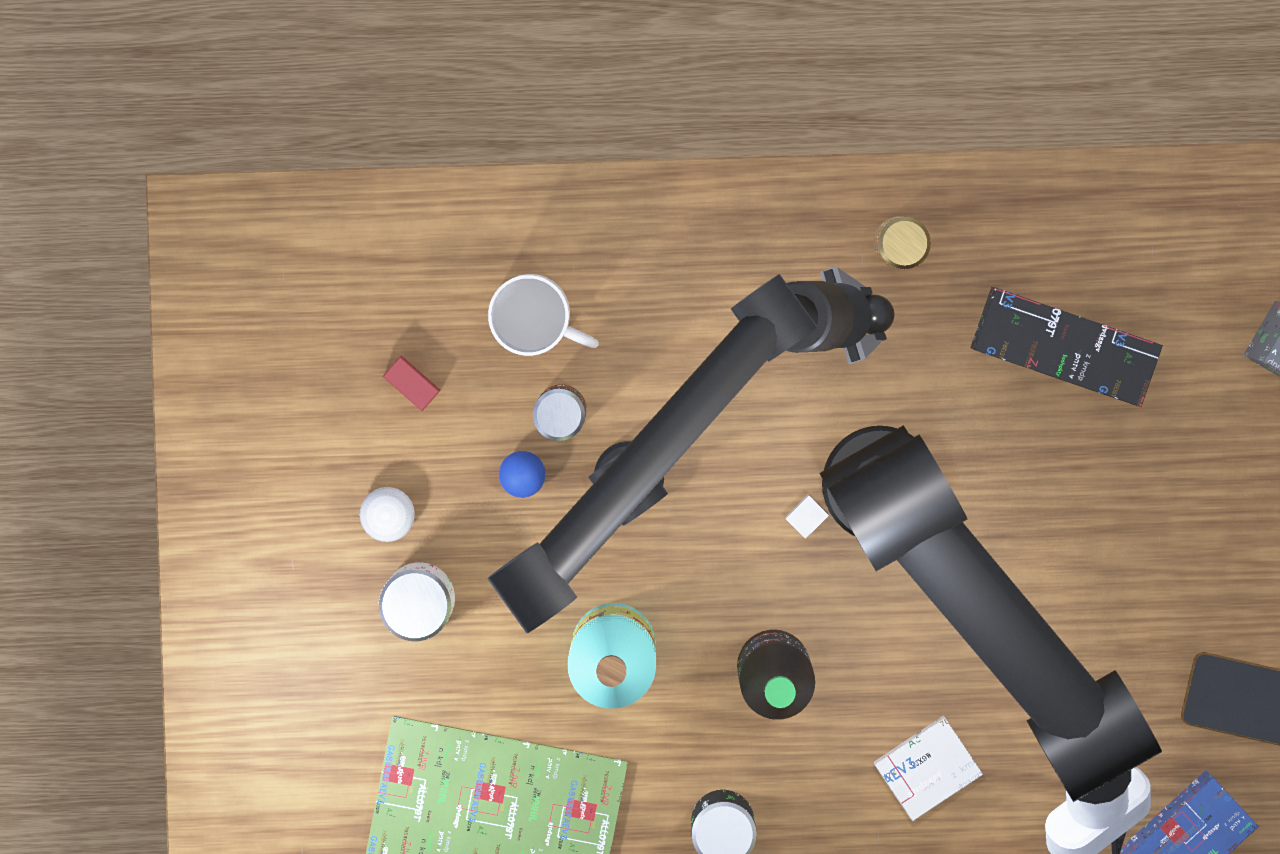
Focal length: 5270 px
Operator: What's the camera's distance to the can seen at (x=559, y=412)?
a. 5.34m
b. 9.80m
Robot: a.
Operator: Can you tell how far the ball seen at (x=522, y=474) is from the camera?
a. 5.43m
b. 13.58m
c. 21.47m
d. 8.59m
Robot: a.
Operator: I want to know how far the ball seen at (x=522, y=474) is from the can seen at (x=559, y=412).
a. 0.12m
b. 0.23m
c. 0.45m
Robot: a.
Operator: Estimate how far from the lens the spot at pixel (x=921, y=138) is.
a. 12.99m
b. 6.22m
c. 2.98m
Robot: b.
Operator: Checking: how far is the spot at pixel (x=376, y=546) from my camera right now?
a. 7.97m
b. 5.48m
Robot: b.
Operator: Depth to the spot at pixel (x=719, y=116), please.
a. 4.20m
b. 6.22m
c. 2.84m
Robot: b.
